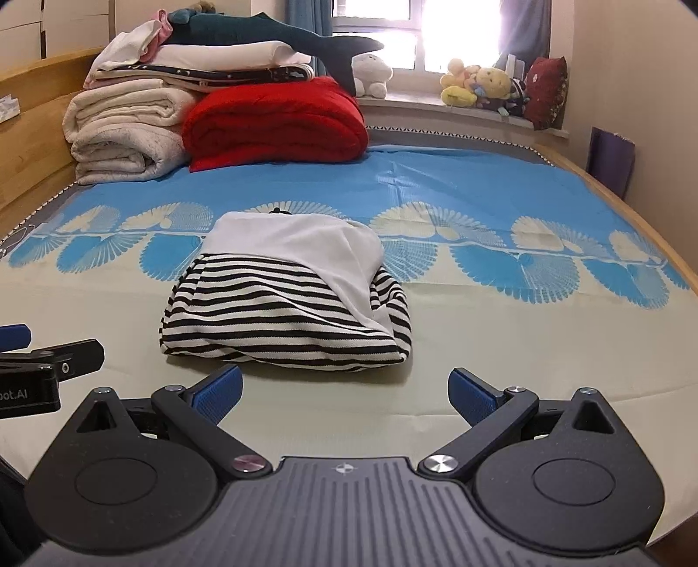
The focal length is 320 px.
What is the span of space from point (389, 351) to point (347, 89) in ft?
3.395

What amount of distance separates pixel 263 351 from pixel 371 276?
0.617 feet

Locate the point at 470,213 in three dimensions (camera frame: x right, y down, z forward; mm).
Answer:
(264, -173, 650)

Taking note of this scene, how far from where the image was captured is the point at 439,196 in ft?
2.336

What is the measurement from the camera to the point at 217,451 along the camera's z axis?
6.0cm

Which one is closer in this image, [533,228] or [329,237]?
[329,237]

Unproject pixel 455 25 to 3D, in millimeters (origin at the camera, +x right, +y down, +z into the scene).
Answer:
(726, -1810, 1531)

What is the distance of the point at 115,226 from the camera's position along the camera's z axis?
67.3 centimetres

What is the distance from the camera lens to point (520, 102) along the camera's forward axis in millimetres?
1231

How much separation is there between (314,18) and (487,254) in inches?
75.51

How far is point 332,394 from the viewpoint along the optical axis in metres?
0.346

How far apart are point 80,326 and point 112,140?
0.818 metres

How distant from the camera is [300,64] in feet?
2.873

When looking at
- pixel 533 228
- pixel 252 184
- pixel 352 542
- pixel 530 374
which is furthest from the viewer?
pixel 252 184

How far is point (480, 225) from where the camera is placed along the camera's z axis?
613mm

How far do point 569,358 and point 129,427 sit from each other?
1.520 feet

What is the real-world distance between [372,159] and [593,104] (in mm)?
1094

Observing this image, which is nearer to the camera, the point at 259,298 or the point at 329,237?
the point at 259,298

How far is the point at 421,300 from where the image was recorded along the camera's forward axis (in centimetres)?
45.4

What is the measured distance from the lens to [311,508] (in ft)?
0.149

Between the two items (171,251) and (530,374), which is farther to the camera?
(171,251)

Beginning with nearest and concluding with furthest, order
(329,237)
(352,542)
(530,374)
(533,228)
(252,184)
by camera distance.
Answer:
(352,542), (530,374), (329,237), (533,228), (252,184)

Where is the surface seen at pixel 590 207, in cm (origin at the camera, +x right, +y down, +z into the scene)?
(69.7, -24.7, 71.5)
